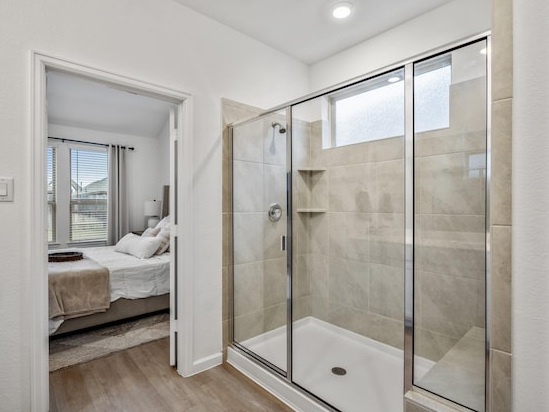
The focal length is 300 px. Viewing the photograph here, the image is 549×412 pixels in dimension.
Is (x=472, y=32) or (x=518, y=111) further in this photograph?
(x=472, y=32)

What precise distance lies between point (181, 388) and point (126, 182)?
13.6 ft

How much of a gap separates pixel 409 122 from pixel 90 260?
3497 millimetres

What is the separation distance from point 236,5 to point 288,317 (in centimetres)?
225

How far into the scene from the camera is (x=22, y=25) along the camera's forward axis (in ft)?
5.21

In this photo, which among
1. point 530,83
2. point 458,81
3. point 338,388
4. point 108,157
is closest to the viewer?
point 530,83

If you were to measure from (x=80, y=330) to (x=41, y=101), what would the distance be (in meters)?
2.30

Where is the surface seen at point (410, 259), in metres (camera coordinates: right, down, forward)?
(0.64, 0.25, 1.43)

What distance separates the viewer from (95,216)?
5175mm

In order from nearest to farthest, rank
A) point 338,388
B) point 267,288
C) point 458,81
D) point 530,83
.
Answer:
point 530,83, point 458,81, point 338,388, point 267,288

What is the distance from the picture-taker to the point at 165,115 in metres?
4.92

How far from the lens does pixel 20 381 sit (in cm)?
158

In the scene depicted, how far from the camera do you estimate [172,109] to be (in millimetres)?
2305

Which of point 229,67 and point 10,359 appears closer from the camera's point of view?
point 10,359

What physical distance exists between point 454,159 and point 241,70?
1.76m

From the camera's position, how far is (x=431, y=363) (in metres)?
1.42

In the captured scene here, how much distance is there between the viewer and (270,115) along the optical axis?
2.31 m

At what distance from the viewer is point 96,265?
315 centimetres

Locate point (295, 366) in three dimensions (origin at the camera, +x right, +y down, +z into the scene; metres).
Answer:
(0.14, 1.06, 2.00)

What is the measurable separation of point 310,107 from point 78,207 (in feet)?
14.9

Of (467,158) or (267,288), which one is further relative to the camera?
(267,288)

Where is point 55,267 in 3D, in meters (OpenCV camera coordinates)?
(-2.17, 0.61, 3.03)

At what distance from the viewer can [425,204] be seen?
158 centimetres
